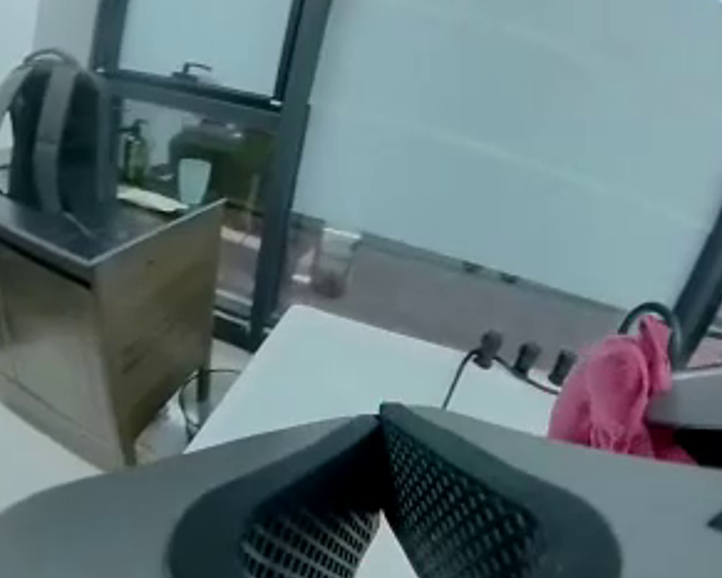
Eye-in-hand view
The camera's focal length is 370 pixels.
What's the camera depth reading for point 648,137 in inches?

39.3 inches

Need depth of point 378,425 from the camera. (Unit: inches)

4.2 inches

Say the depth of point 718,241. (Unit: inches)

40.9 inches

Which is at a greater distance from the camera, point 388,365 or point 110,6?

point 110,6

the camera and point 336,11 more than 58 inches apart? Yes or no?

no

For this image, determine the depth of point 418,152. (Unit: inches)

45.5 inches

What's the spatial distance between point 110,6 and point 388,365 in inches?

60.8 inches

